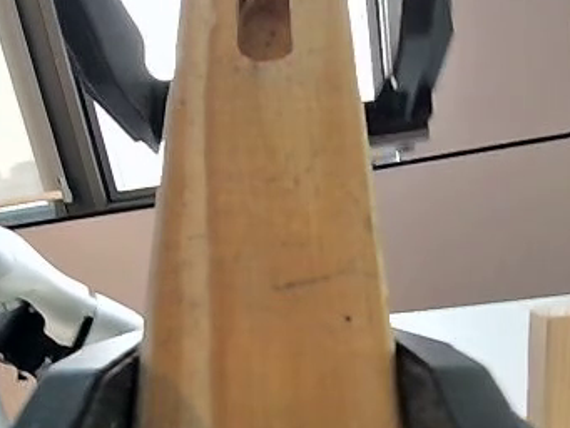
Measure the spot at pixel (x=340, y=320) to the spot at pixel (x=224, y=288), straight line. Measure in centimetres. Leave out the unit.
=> 2.1
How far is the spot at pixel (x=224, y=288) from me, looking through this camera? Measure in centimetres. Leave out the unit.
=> 8.8
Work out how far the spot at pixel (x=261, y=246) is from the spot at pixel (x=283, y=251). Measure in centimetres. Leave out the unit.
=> 0.4
